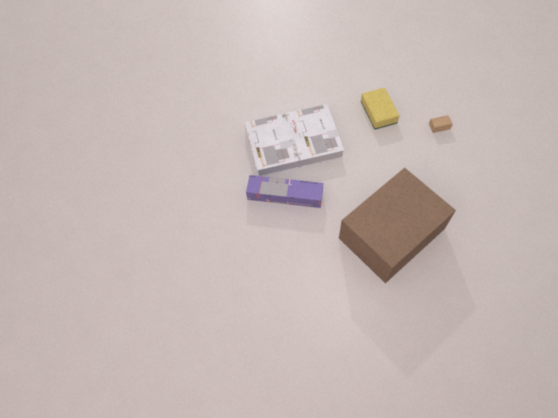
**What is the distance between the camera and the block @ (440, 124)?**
About 4.2 feet.

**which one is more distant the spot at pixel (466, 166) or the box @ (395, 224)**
The spot at pixel (466, 166).

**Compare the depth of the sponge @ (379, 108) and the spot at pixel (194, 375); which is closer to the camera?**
The spot at pixel (194, 375).

